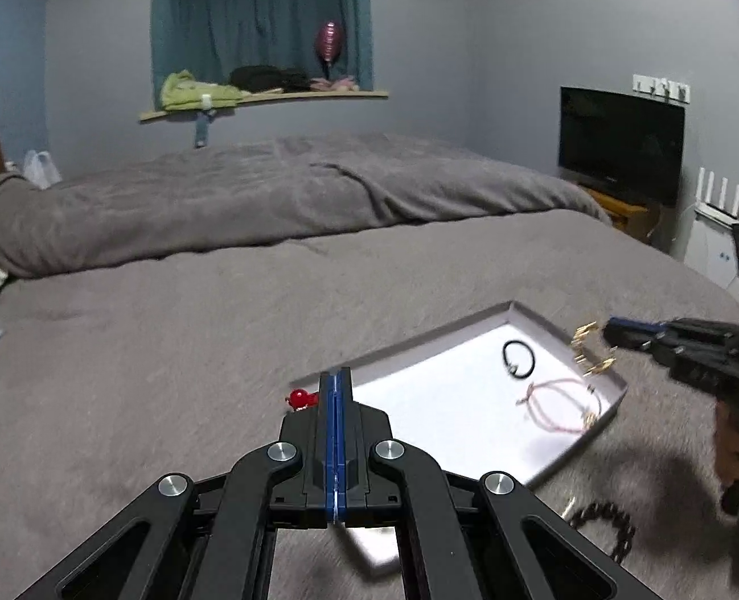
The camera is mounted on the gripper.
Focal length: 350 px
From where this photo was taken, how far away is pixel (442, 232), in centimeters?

72.3

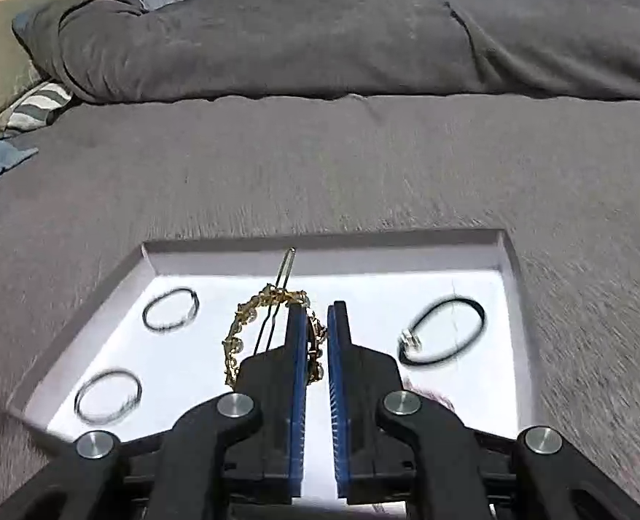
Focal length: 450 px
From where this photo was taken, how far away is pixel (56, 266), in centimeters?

41.1

